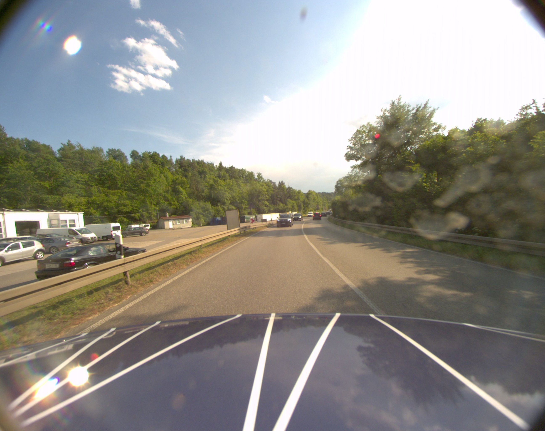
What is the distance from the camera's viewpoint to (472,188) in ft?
33.6

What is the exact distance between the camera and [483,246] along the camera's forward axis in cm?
604

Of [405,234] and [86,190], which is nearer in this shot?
[405,234]

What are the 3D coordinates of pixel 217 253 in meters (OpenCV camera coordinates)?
(-2.55, 1.61, 8.69)

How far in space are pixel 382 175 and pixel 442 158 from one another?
6.01m

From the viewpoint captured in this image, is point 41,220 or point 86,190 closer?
point 41,220

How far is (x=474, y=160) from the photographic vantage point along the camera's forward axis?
10.5m

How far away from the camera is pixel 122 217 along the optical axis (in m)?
53.3

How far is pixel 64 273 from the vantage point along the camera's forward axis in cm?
714

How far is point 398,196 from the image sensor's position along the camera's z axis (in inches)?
510

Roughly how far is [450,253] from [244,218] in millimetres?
62453

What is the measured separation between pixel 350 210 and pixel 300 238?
17956 mm

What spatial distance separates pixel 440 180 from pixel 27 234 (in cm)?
4107

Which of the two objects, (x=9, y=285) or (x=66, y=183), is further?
(x=66, y=183)

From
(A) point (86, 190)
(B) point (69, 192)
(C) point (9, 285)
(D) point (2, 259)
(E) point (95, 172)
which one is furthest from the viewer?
(E) point (95, 172)

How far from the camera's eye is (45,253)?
1502 cm

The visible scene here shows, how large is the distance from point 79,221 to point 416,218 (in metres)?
41.6

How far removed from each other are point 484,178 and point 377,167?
9.61 meters

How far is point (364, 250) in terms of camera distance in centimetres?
825

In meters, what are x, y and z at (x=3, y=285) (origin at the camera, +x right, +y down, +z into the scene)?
(-11.97, 2.99, 8.48)

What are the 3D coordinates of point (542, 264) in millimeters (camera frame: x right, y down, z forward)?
(6551, 1123, 4656)

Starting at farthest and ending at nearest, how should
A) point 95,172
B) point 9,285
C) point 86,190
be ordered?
1. point 95,172
2. point 86,190
3. point 9,285

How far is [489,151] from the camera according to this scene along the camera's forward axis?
10455 mm
